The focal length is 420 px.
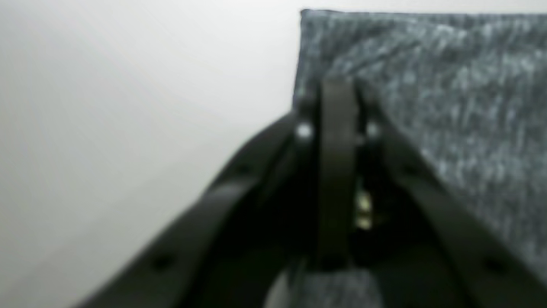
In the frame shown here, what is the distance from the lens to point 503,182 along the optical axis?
0.116 metres

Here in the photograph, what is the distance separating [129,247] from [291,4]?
0.081 metres

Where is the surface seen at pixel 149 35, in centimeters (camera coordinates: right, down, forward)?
(-3.4, -3.3, 11.9)

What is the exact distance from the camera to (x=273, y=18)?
0.381 ft

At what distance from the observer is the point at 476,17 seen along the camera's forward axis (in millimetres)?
112

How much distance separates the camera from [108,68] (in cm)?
12.0

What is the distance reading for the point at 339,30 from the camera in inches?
4.53

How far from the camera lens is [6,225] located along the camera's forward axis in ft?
0.411

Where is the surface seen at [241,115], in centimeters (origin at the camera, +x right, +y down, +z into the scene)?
(-0.8, -1.1, 11.9)

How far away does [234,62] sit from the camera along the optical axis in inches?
4.64

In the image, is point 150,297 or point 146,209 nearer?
point 150,297

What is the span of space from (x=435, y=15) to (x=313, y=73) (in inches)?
1.53

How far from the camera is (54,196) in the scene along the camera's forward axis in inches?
4.88

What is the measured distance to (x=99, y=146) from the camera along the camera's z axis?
0.401 feet

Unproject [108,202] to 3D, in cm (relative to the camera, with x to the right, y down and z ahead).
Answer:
(-4.5, 1.3, 12.3)

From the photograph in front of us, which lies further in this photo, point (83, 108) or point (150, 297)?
point (83, 108)

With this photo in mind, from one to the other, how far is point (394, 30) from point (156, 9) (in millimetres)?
67

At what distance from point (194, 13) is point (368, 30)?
0.049m

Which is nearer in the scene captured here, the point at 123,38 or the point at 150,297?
the point at 150,297

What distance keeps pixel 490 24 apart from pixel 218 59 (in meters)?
0.079
